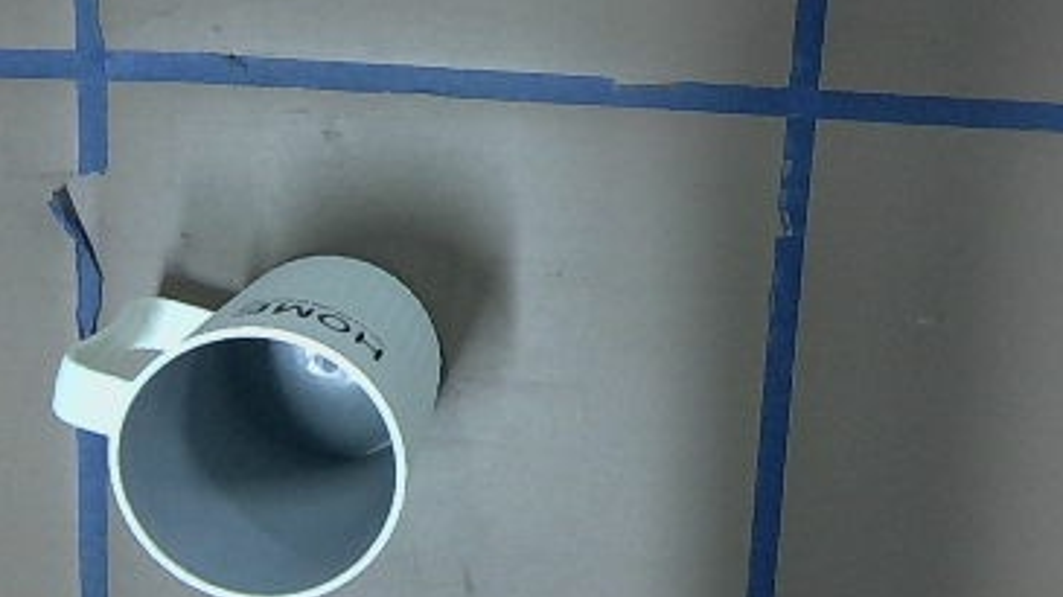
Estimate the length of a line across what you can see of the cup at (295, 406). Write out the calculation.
Actual size ≈ 11.0 cm
Endpoints: (127, 514), (429, 321)
Apparent size = √((429 - 127)² + (514 - 321)²) = 358 px
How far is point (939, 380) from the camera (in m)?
0.47
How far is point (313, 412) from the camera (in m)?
0.48
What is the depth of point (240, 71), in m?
0.46
